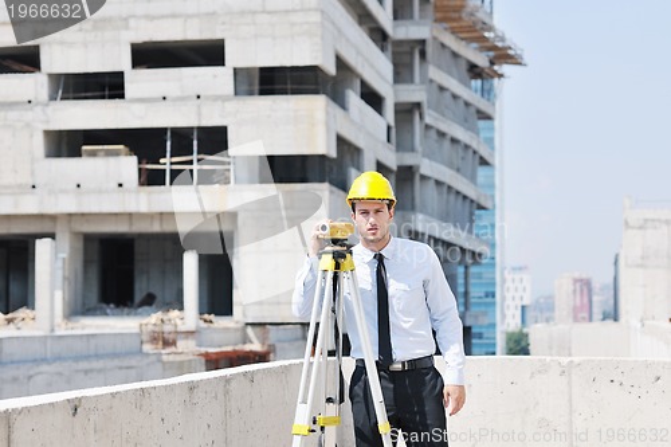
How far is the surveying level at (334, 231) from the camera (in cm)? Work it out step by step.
Edges: (317, 231), (354, 231)
True size ≈ 17.6 cm
Apparent size = 354 - 317 = 37 px
Focal length ≈ 1190 px
Depth = focal length * true size / apparent size = 1190 * 17.6 / 37 = 566.1 cm
